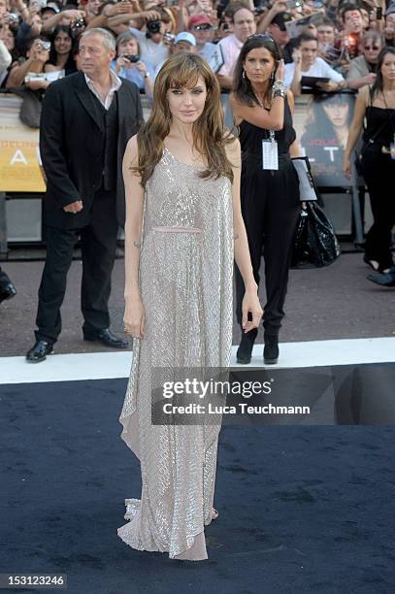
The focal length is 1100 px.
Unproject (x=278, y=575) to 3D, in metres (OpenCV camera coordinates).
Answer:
(0.31, 1.06, 4.22)

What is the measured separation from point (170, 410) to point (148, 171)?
94 centimetres

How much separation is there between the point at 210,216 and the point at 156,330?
496mm

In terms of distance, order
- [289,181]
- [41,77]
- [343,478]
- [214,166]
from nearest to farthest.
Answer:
1. [214,166]
2. [343,478]
3. [289,181]
4. [41,77]

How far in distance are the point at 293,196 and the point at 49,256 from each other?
5.82ft

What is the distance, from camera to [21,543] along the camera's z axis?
4.48m

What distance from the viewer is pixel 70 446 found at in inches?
225

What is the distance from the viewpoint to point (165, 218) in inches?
171

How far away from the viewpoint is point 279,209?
23.9 ft

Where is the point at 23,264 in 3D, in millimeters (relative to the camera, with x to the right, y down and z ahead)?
(-1695, -317, 10758)

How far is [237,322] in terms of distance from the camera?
8445mm

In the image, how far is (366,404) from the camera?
654cm

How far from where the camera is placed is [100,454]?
18.3ft

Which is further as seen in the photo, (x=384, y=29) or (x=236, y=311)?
(x=384, y=29)

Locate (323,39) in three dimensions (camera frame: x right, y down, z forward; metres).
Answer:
(1.42, -2.90, 12.42)

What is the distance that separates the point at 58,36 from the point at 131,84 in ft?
11.8

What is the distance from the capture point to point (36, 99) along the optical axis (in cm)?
1083

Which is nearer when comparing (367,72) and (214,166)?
(214,166)

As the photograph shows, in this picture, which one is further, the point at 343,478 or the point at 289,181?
the point at 289,181

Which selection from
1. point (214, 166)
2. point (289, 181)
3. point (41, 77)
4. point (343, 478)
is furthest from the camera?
point (41, 77)

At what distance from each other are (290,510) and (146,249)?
1.40 m

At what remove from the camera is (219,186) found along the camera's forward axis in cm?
436

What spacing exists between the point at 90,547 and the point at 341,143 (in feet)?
26.0
